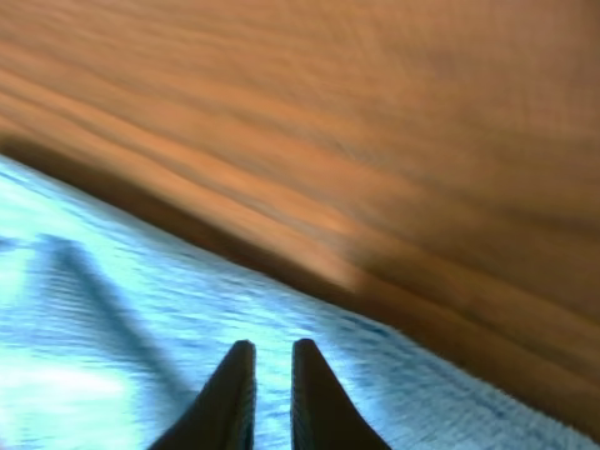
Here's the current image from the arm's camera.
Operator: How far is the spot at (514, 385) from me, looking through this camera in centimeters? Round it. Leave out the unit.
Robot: 13
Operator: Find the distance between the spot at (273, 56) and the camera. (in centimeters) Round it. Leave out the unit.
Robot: 15
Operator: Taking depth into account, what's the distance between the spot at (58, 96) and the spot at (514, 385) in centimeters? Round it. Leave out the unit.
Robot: 21
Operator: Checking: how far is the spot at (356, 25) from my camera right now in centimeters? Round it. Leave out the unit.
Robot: 15
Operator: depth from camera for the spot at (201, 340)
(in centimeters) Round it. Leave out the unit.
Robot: 14
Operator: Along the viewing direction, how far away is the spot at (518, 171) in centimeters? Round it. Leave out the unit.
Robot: 13
